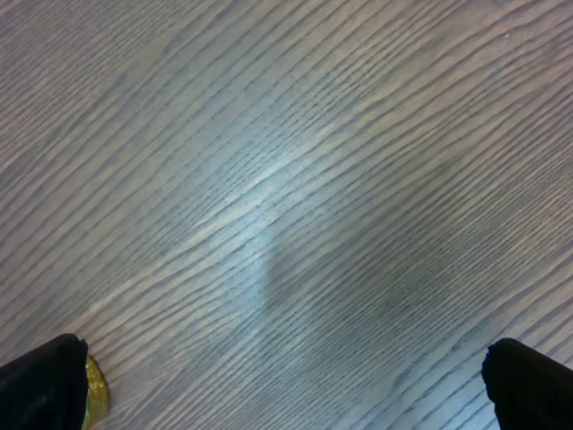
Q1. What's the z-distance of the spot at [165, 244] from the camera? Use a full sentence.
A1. The spot at [165, 244] appears at a camera distance of 11.1 inches.

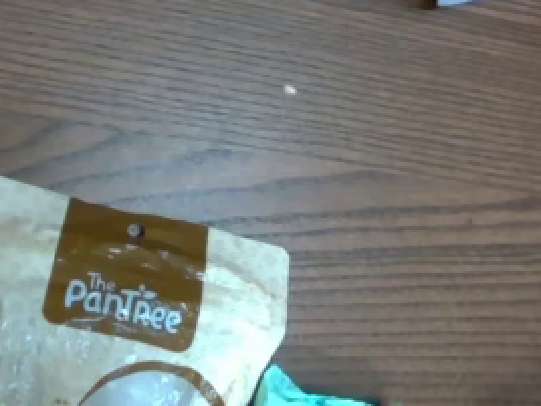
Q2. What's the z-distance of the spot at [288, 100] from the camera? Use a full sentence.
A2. The spot at [288, 100] appears at a camera distance of 13.4 inches.

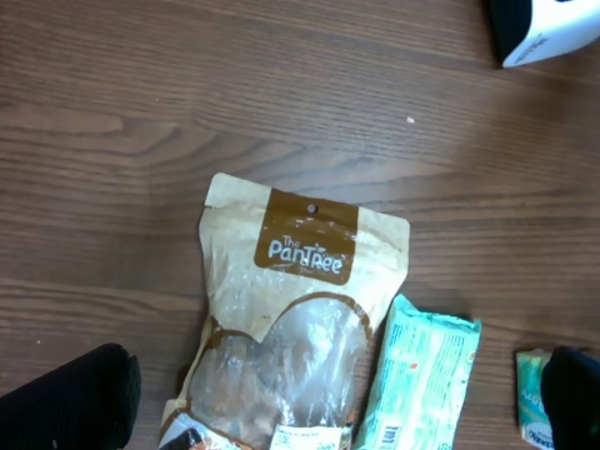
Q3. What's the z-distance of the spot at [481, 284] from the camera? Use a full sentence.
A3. The spot at [481, 284] appears at a camera distance of 13.0 inches.

